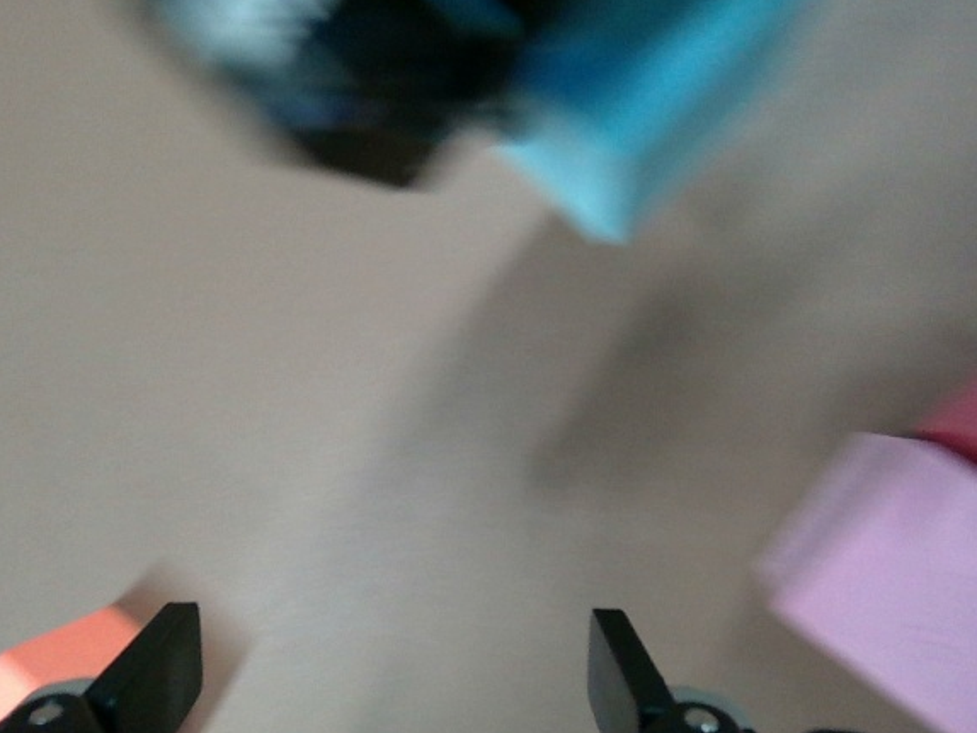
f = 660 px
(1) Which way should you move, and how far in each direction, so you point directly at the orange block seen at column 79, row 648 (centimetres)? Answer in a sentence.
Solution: Move the gripper 14.6 cm to the left and 6.0 cm down.
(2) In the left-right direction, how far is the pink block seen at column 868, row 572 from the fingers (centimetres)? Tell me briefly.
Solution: 14.0 cm to the right, roughly.
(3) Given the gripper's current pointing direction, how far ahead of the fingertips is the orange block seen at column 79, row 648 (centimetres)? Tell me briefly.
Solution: Close to 11.5 cm.
